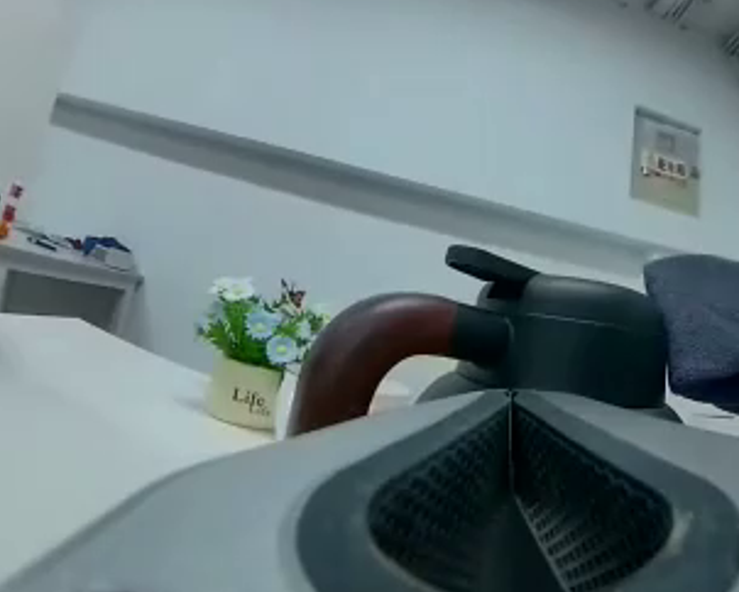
The Euclidean distance from the kettle at pixel x=544, y=333 to the spot at x=475, y=355 measures 0.1 feet.
The 3D distance between the spot at x=285, y=265 and the spot at x=444, y=218 comes to 2.5 feet.
The spot at x=475, y=355 and the spot at x=444, y=218 differ in depth, and the closer of them is the spot at x=475, y=355.
From the camera's viewpoint, the closer of the kettle at pixel x=544, y=333 and the spot at x=223, y=143 is the kettle at pixel x=544, y=333.
